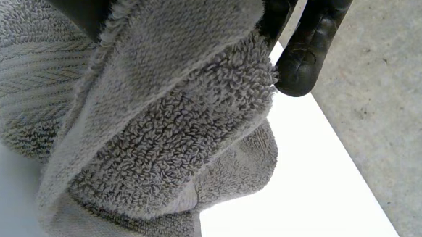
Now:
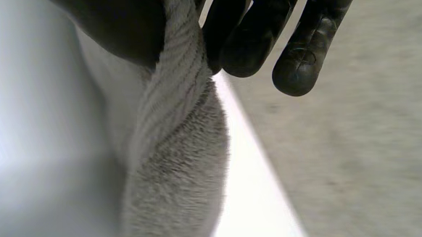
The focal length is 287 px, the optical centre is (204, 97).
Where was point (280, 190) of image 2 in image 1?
[376, 201]
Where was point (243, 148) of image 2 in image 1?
[337, 158]
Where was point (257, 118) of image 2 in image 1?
[343, 125]
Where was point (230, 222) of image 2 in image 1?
out of view
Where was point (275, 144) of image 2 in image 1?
[367, 152]
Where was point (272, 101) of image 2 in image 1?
[362, 107]
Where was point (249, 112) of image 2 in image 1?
[334, 119]
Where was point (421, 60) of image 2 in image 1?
out of view
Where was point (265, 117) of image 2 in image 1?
[353, 123]
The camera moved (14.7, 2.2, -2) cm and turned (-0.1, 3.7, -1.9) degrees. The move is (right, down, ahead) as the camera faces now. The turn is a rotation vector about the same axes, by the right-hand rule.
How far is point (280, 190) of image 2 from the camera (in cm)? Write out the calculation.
Same point in image 1: (376, 201)
Lens distortion: small
With the camera's turn undone = (376, 201) rotated by (0.1, -3.7, 1.9) degrees = (348, 202)
Shift in x = 348 - 280 = 68 px
Pixels from centre = 348 - 204 = 144 px
Depth = (focal length * move right - pixels from centre * move ahead) / shift = (287 * 14.7 - 144 * (-2)) / 68 = (4218.9 - (-288)) / 68 = 4506.9 / 68 = 66.3 cm
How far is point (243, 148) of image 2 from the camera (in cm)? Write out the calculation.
Same point in image 1: (337, 158)
Lens distortion: small
With the camera's turn undone = (337, 158) rotated by (0.1, -3.7, 1.9) degrees = (313, 160)
Shift in x = 313 - 243 = 70 px
Pixels from centre = 313 - 204 = 109 px
Depth = (focal length * move right - pixels from centre * move ahead) / shift = (287 * 14.7 - 109 * (-2)) / 70 = (4218.9 - (-218)) / 70 = 4436.9 / 70 = 63.4 cm
